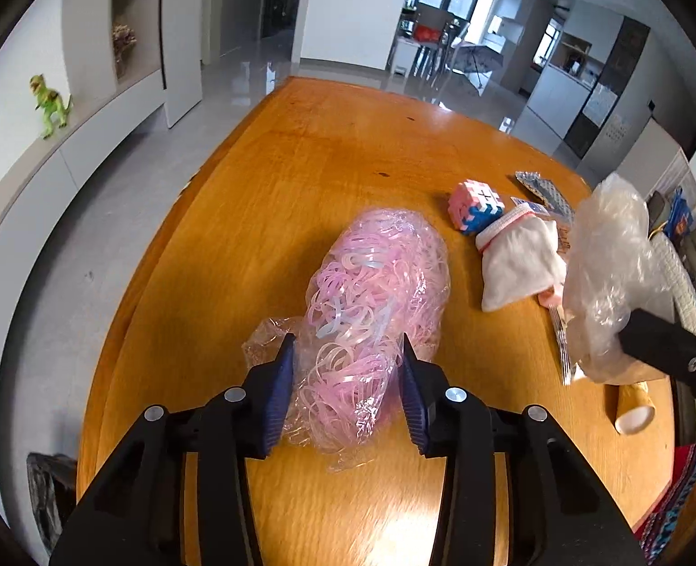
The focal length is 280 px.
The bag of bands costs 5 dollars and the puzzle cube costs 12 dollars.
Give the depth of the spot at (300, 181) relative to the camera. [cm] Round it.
24

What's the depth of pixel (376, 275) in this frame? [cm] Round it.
11

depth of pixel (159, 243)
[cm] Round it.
18

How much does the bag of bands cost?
5 dollars

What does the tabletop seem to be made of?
Wood

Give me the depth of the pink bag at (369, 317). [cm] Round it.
10

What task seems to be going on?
A gripper is grasping a clear bag of pink bands on a table.

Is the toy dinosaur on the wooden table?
No, it's on the ledge at the left.

